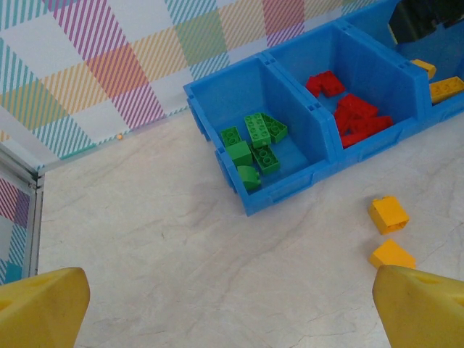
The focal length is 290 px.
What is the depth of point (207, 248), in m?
0.44
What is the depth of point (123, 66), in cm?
54.2
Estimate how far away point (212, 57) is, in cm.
58.9
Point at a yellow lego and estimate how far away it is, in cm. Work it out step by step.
Location: (388, 217)
Edges: (379, 199), (397, 229)
Span in the image = √((397 − 379)² + (229 − 199)²) = 35 px
Real span ≈ 4.7 cm
Distance from the camera = focal length × real span ÷ span in the image = 290 × 4.7 ÷ 35 = 38.9 cm
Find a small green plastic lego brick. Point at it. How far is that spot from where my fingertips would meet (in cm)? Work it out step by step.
Where the fingertips would meet: at (230, 282), depth ≈ 9.3 cm
Small green plastic lego brick: at (259, 135), depth ≈ 48.2 cm
Forward = object depth − fingertip depth = 48.2 − 9.3 = 38.9 cm
Right of the fingertips ≈ 5.3 cm
Down from the fingertips ≈ -10.1 cm
Total distance = √(forward² + right² + down²) = √(38.9² + 5.3² + (-10.1)²) = 40.5 cm
